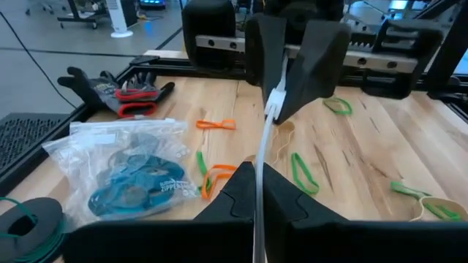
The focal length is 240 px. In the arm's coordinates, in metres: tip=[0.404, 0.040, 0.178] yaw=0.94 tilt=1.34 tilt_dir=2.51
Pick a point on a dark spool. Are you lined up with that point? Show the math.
Dark spool: at (29, 223)
Spot straight below the gripper: below the image
Offset right in the image: about -0.228 m
Offset up in the image: about 0.074 m
Image right, in the arm's axes = (cos(yaw), sin(yaw)) = (cos(0.94), sin(0.94)) = (0.590, 0.808)
Image up, in the arm's axes = (-sin(yaw), cos(yaw)) = (-0.808, 0.590)
Move = offset right * image right + offset up * image up = -0.228 * (0.590, 0.808) + 0.074 * (-0.808, 0.590) = (-0.194, -0.141) m
New position = tip + move = (0.404, 0.040) + (-0.194, -0.141) = (0.210, -0.101) m
Length of the move = sqrt((-0.194)^2 + (-0.141)^2) = 0.240 m
Lined up (within 0.02 m)? 0.240 >= 0.02, so no
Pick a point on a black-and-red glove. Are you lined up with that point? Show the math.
Black-and-red glove: at (117, 92)
Spot straight below the gripper: below the image
Offset right in the image: about -0.223 m
Offset up in the image: about 0.312 m
Image right, in the arm's axes = (cos(yaw), sin(yaw)) = (cos(0.94), sin(0.94)) = (0.590, 0.808)
Image up, in the arm's axes = (-sin(yaw), cos(yaw)) = (-0.808, 0.590)
Move = offset right * image right + offset up * image up = -0.223 * (0.590, 0.808) + 0.312 * (-0.808, 0.590) = (-0.384, 0.004) m
New position = tip + move = (0.404, 0.040) + (-0.384, 0.004) = (0.020, 0.044) m
Length of the move = sqrt((-0.384)^2 + 0.004^2) = 0.384 m
Lined up (within 0.02 m)? 0.384 >= 0.02, so no
